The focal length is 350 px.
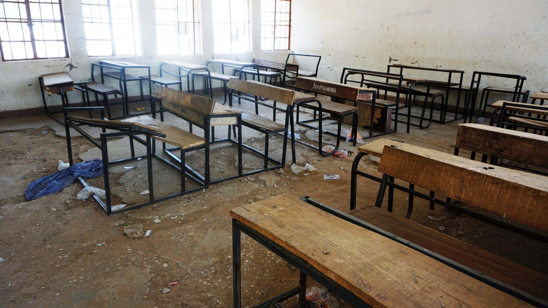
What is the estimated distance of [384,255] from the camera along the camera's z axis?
1.03 m

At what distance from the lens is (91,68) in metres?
5.96

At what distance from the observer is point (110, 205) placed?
260 centimetres

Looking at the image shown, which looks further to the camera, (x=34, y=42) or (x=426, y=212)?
(x=34, y=42)

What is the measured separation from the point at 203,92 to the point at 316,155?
4.14 metres

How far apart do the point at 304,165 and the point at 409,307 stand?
2.95 metres

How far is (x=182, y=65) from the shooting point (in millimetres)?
6332

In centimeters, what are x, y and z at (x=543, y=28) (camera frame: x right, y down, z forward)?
(419, -195, 539)

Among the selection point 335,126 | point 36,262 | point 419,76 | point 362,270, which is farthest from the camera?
point 419,76

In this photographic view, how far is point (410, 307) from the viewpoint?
2.75 feet

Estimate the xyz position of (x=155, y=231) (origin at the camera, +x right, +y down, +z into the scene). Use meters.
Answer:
(-0.83, 0.54, 2.42)

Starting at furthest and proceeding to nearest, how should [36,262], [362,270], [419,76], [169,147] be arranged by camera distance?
[419,76] → [169,147] → [36,262] → [362,270]

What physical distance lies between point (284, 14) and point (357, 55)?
8.07ft

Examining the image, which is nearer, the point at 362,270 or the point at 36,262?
the point at 362,270

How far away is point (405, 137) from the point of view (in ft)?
16.3

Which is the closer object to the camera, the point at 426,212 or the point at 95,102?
the point at 426,212

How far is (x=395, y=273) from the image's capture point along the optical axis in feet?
3.12

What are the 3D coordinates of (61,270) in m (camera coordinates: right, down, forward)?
(-1.23, 0.68, 2.01)

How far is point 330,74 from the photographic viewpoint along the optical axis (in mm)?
8742

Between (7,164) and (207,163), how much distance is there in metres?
2.19

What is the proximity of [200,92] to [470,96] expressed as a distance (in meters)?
5.24

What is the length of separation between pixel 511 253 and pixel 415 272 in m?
1.83

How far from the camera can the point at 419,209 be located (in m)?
2.87
